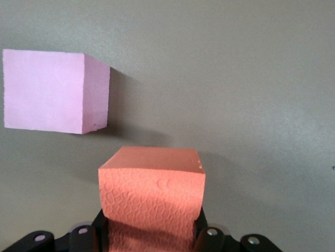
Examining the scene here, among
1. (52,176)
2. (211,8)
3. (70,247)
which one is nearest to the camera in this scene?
(70,247)

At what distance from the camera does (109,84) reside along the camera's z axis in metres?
0.22

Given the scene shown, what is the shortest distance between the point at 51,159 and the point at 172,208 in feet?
0.56

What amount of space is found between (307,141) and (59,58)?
9.16 inches

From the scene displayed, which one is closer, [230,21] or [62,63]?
[62,63]

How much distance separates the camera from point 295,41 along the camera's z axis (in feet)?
0.69

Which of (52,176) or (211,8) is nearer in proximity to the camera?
(211,8)

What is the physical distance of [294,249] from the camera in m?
0.23

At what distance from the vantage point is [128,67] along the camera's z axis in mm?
221

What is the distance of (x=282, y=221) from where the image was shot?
0.23 metres

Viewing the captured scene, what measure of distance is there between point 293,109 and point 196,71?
0.330 ft

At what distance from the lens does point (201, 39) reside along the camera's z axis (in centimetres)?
21.5

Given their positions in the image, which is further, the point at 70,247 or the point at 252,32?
the point at 252,32

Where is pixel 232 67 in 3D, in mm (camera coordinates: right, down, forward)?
(62, -55, 216)

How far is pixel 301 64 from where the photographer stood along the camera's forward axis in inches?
8.35

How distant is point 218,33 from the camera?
0.700ft

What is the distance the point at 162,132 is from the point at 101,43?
10.5 centimetres

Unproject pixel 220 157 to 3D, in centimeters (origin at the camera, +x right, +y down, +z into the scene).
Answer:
(5.4, 3.2, 22.6)

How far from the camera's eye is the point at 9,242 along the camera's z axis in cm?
24.9

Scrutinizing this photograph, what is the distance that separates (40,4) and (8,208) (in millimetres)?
217

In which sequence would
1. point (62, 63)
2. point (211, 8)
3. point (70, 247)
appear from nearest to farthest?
point (70, 247) < point (62, 63) < point (211, 8)

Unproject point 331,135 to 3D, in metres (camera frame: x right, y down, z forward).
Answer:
(0.161, 0.009, 0.217)

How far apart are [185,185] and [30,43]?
0.695 feet
